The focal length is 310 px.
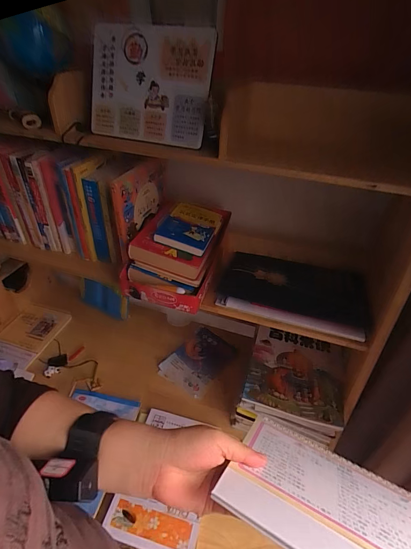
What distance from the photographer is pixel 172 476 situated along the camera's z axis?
29.0 cm

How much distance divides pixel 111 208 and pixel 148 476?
20.45 inches

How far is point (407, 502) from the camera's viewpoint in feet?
1.109

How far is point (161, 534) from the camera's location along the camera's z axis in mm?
594

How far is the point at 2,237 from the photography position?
31.59 inches

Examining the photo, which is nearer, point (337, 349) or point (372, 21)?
point (372, 21)

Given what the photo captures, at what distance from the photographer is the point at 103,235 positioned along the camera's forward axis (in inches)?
28.37

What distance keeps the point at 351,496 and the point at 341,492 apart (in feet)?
0.038

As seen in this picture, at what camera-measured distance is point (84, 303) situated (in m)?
1.074

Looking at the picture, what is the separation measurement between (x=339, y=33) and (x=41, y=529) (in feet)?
2.191

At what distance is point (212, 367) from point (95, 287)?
0.492 metres

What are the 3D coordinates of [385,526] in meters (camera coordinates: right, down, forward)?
(0.169, 0.237, 0.290)

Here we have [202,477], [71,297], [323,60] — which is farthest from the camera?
[71,297]

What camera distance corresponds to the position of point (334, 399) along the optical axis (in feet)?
2.202

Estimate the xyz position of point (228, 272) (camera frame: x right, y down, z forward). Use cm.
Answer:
(5.4, -0.4, 73.5)

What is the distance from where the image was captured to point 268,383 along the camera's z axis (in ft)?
2.284

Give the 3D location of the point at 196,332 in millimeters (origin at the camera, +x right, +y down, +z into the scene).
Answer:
(-31, 190, 1002)

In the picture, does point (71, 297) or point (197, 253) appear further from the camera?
point (71, 297)

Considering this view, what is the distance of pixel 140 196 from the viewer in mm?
658

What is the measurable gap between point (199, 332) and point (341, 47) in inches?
31.14

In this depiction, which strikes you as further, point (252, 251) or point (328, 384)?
point (252, 251)

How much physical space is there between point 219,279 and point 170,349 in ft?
1.120

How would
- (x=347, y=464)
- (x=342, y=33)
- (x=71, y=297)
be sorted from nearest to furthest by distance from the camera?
(x=347, y=464)
(x=342, y=33)
(x=71, y=297)
